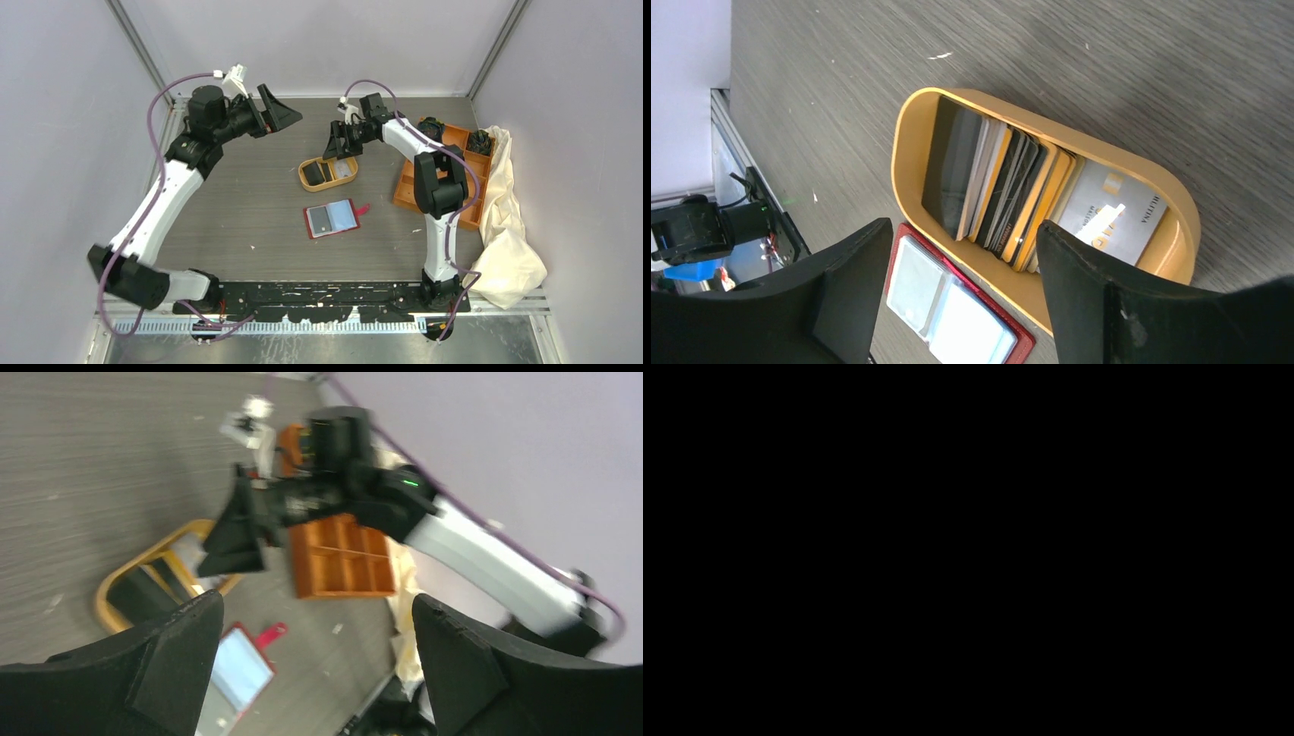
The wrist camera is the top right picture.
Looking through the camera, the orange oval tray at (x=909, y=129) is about 0.229 m away.
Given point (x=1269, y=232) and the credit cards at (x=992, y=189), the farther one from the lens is the credit cards at (x=992, y=189).
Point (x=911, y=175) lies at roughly 0.247 m from the camera.
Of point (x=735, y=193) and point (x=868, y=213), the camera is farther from point (x=735, y=193).
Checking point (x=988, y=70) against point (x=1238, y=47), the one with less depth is point (x=1238, y=47).
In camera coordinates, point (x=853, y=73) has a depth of 0.325 m.
